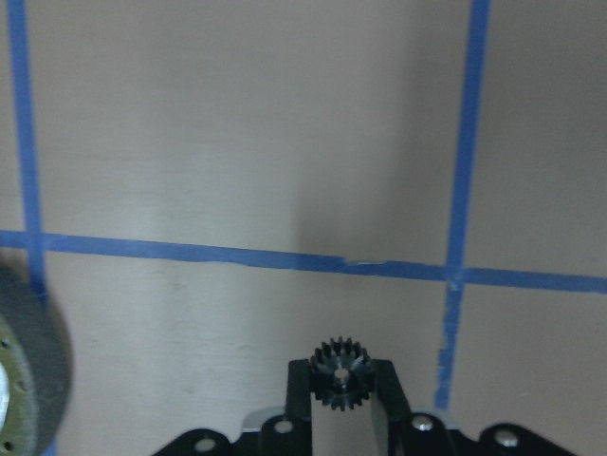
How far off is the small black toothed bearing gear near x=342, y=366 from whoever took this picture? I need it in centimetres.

15 cm

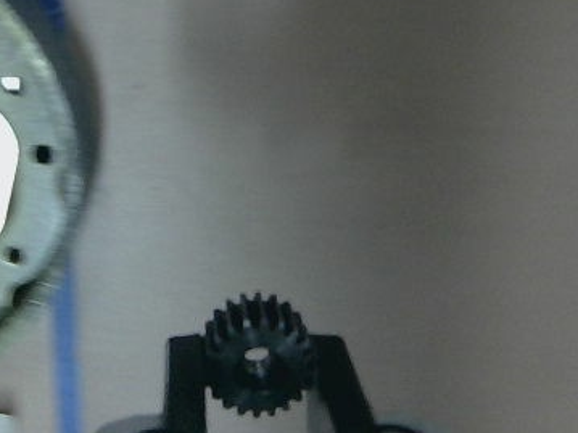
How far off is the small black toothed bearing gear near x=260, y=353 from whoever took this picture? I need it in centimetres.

16 cm

